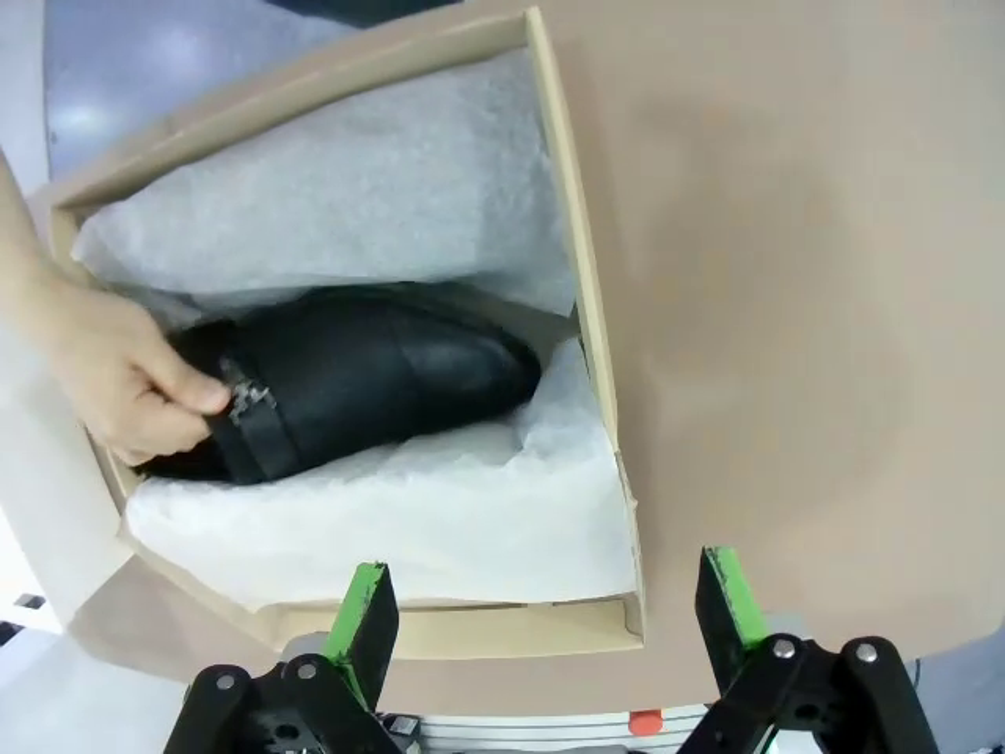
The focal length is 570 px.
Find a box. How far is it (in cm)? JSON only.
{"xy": [442, 632], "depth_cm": 44.5}
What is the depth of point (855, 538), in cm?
38.7
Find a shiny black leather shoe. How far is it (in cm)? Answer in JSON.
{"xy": [336, 373], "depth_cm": 30.0}
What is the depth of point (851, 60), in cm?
28.2
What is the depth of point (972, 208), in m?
0.294
